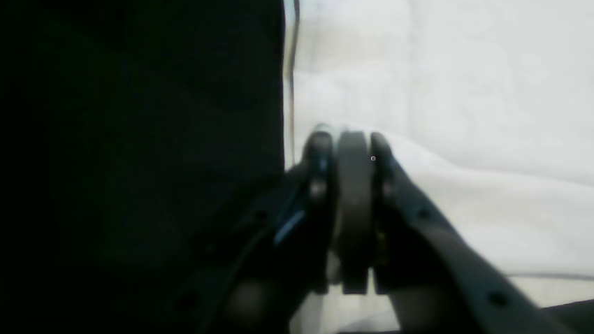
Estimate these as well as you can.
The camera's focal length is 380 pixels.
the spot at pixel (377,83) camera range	0.195 m.
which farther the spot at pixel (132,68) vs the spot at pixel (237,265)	The spot at pixel (132,68).
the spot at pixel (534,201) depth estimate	0.190 m.
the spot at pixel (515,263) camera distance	0.184 m.
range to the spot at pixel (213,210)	0.182 m.
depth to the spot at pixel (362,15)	0.200 m.
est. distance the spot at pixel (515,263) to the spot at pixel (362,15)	0.154 m.
